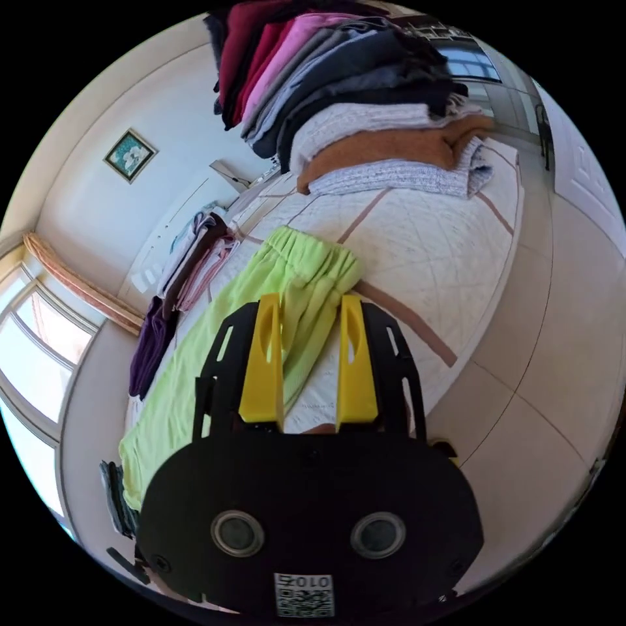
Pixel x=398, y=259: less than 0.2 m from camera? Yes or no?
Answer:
yes
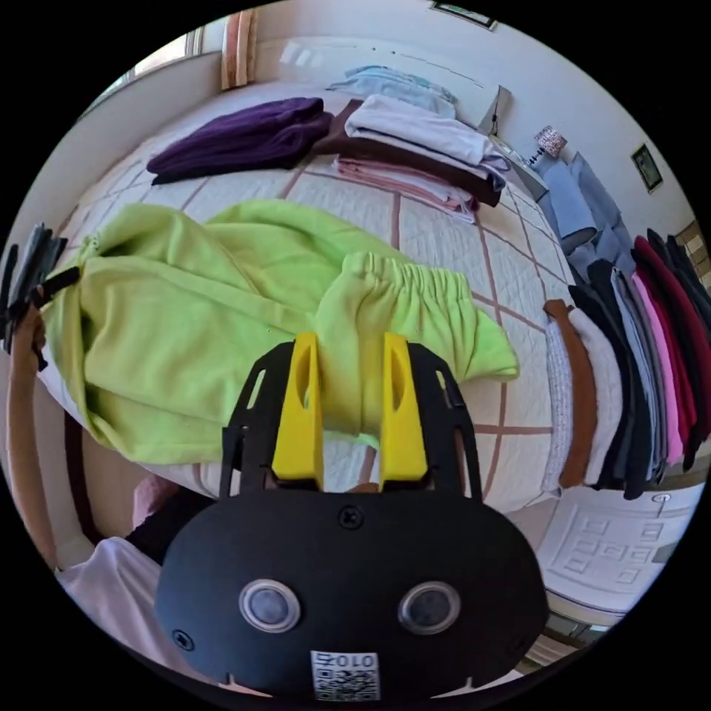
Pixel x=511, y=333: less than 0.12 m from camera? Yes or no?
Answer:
no
